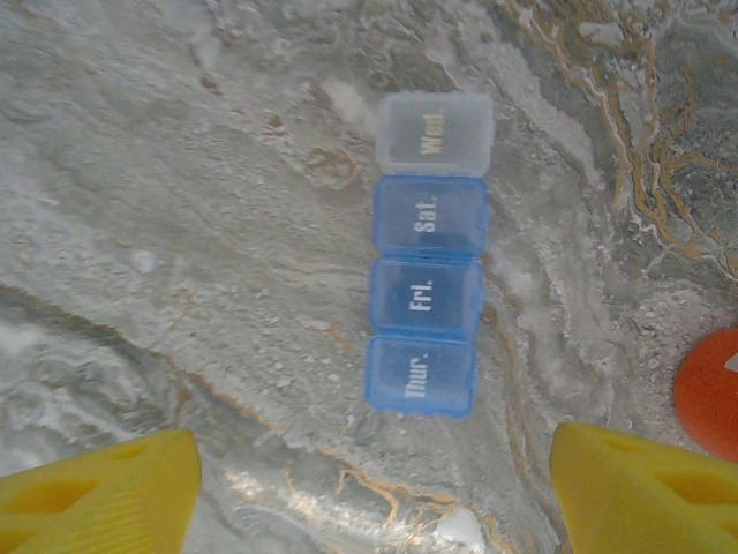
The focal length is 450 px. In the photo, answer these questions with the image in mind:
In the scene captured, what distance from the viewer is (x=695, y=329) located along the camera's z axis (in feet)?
0.556

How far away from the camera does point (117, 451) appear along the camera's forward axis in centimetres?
7.9

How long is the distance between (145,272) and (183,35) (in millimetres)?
104

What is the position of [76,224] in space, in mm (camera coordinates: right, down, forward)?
(-135, -24, 204)

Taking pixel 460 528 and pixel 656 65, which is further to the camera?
pixel 460 528

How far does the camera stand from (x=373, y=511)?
19.2cm

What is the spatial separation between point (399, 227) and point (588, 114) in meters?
0.086

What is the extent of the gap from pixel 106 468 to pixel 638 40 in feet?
0.685

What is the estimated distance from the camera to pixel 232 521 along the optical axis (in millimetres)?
202

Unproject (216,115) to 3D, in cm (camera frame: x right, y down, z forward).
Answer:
(-6.6, -6.9, 19.2)

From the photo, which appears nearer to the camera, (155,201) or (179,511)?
(179,511)

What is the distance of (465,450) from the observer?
0.607 feet

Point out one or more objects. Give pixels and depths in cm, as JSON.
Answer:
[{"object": "pill box", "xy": [424, 300], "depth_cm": 16.0}, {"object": "orange bottle", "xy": [709, 387], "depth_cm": 15.1}]

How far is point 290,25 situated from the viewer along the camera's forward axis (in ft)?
0.606

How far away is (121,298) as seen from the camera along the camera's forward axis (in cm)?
20.3

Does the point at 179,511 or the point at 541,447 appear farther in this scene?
the point at 541,447

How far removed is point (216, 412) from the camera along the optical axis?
200mm

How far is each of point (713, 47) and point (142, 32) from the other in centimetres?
22.8
